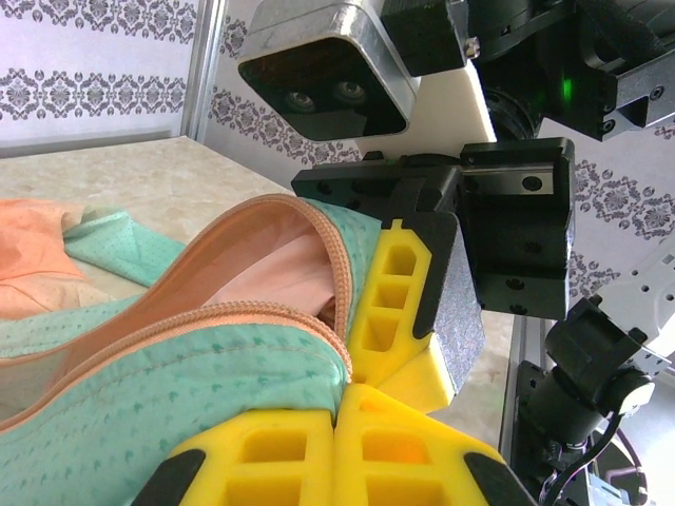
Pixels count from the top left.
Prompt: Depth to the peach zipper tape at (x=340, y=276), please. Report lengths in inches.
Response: 4.6 in

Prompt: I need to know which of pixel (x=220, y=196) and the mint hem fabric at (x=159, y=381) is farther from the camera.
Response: Pixel (x=220, y=196)

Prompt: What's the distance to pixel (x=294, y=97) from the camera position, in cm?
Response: 12.4 cm

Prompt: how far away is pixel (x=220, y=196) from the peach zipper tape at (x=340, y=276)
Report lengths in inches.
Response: 23.2 in

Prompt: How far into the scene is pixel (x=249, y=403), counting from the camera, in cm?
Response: 7.6 cm

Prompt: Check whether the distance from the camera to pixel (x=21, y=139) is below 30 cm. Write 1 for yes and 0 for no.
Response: 0

